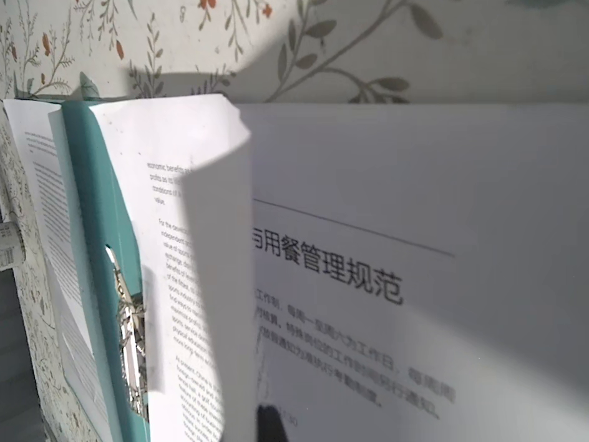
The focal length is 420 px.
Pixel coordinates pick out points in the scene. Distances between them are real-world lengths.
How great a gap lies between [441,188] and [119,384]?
28.3cm

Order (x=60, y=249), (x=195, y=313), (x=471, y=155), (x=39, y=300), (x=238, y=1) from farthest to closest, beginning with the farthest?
(x=39, y=300) > (x=60, y=249) > (x=195, y=313) > (x=238, y=1) > (x=471, y=155)

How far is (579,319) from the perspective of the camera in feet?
0.279

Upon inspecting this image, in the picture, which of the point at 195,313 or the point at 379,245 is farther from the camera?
the point at 195,313

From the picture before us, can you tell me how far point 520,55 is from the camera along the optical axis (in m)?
0.084

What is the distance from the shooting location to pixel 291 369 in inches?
6.19

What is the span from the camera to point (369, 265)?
0.118 meters

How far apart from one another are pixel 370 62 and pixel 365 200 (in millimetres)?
33

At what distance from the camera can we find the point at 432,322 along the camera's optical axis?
0.356 ft

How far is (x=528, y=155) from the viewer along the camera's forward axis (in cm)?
8.4

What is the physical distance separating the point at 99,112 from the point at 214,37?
0.080 m

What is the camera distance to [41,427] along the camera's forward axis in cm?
75.4

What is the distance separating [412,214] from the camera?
0.343 feet

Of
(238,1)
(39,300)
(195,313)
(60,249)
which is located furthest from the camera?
(39,300)

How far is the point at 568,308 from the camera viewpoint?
86mm

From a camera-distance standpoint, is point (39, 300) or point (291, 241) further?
point (39, 300)

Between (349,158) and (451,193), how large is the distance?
0.028 metres

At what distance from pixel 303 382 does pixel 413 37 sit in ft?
0.366

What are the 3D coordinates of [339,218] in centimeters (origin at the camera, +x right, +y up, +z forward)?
(1.2, 0.1, 12.1)

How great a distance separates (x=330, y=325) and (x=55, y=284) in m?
0.391

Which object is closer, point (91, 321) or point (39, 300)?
point (91, 321)

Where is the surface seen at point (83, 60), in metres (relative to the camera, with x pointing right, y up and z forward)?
(-0.130, 0.092, 0.242)

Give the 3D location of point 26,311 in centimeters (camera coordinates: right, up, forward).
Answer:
(-40.7, -12.7, 61.2)
